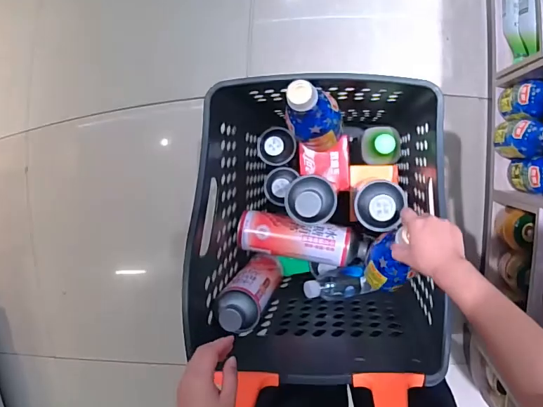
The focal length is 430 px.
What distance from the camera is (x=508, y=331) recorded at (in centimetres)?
35.7

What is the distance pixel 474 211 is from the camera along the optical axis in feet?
3.631

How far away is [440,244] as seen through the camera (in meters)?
0.499

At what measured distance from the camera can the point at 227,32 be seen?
1.223m

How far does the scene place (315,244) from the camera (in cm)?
79.7

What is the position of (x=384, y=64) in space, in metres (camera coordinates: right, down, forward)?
(0.286, -0.390, 1.114)

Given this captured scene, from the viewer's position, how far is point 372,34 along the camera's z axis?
44.23 inches

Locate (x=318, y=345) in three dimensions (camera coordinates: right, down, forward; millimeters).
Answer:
(71, 223, 649)

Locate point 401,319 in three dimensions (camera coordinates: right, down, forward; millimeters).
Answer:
(225, 201, 704)

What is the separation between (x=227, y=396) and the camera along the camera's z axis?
428 mm

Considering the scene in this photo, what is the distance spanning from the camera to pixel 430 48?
1102 mm

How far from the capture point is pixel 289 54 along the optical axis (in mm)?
1170
